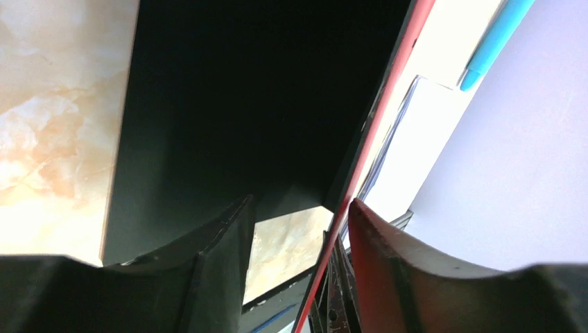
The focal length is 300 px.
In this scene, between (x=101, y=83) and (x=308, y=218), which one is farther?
(x=308, y=218)

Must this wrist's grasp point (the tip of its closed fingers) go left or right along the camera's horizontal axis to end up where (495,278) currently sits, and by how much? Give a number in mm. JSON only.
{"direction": "right", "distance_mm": 26}

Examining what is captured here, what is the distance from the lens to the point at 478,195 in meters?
0.754

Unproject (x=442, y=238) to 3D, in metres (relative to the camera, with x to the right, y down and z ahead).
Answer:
(0.393, 0.199, 0.819)

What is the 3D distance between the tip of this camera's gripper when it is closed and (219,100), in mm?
84

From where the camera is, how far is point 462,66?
504 mm

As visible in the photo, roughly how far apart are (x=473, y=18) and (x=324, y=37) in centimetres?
33.6

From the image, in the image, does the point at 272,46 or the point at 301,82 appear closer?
the point at 272,46

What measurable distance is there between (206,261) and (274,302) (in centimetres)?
39.3

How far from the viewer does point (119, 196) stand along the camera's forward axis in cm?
16.8

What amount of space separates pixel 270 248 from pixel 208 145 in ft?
0.589

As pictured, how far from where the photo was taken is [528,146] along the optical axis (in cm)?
68.3

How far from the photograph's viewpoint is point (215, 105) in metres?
0.183

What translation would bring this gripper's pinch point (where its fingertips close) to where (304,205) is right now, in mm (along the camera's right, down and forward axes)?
(6, 25, 191)

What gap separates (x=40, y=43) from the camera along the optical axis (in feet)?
0.366

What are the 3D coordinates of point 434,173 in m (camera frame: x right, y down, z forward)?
(0.370, 0.020, 0.816)

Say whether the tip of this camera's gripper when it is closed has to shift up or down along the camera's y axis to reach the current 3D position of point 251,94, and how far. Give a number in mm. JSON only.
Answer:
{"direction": "up", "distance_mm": 67}

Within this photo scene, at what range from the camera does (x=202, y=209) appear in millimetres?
223

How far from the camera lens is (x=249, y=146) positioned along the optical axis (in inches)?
8.78

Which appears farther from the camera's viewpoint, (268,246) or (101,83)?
(268,246)

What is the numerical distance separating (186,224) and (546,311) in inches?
8.56

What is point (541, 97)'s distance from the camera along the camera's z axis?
0.660m

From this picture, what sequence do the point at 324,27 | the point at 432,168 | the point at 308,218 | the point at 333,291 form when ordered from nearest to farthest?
the point at 324,27 < the point at 333,291 < the point at 308,218 < the point at 432,168

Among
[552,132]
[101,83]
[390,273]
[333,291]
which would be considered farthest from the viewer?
[552,132]

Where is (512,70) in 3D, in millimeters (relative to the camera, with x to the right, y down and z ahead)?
(496, -223, 688)

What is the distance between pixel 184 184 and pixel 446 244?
0.804 m

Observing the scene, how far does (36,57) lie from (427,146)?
0.593m
